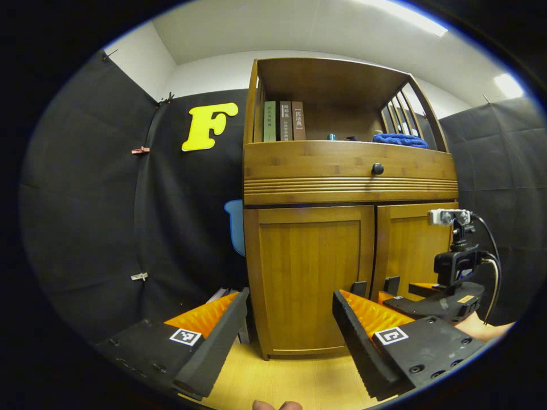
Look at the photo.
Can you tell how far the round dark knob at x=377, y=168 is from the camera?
about 33.1 centimeters
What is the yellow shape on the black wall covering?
The letter F
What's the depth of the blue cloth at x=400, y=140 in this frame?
about 41.8 centimeters
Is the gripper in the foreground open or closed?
It is open
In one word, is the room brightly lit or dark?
Bright
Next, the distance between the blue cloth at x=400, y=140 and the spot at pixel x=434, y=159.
about 13.6 centimeters
